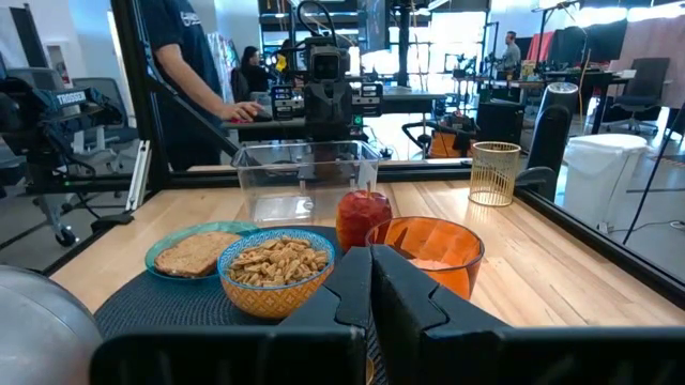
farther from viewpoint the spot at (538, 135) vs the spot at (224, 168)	The spot at (538, 135)
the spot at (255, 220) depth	0.6 meters
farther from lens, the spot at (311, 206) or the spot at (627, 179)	The spot at (627, 179)
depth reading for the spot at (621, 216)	2.5 meters
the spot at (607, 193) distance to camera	2.3 meters
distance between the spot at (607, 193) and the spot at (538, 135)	1.2 meters
